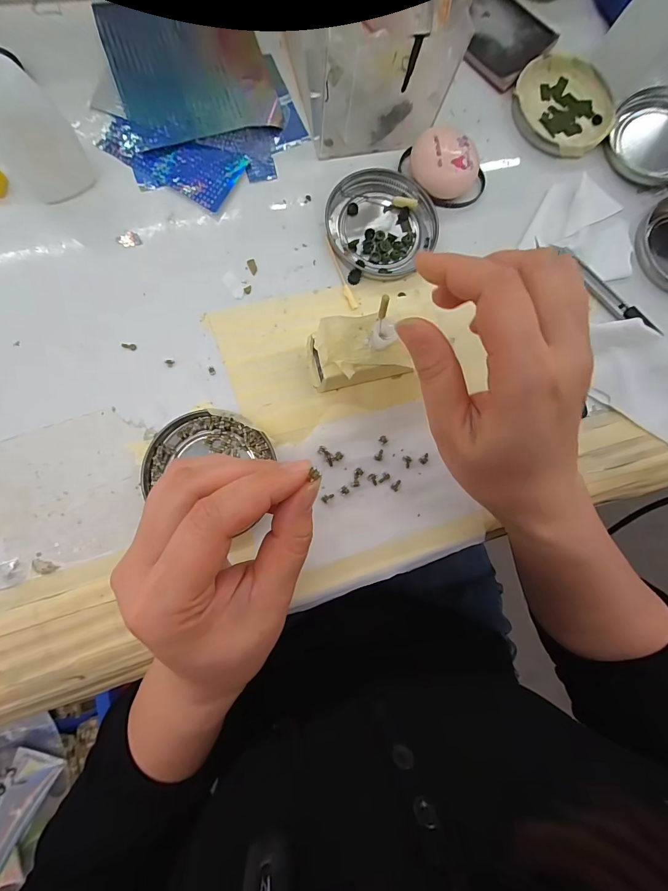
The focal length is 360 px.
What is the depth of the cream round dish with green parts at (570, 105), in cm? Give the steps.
Edge pixels: (564, 54), (565, 158)
Real span ≈ 8.1 cm
Span in the image = √((565 - 564)² + (158 - 54)²) = 104 px
Distance from the camera = focal length · real span / span in the image = 360 · 8.1 / 104 = 28.0 cm
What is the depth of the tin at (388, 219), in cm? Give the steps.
Edge pixels: (382, 168), (382, 281)
Real span ≈ 8.1 cm
Span in the image = 281 - 168 = 113 px
Distance from the camera = focal length · real span / span in the image = 360 · 8.1 / 113 = 25.8 cm
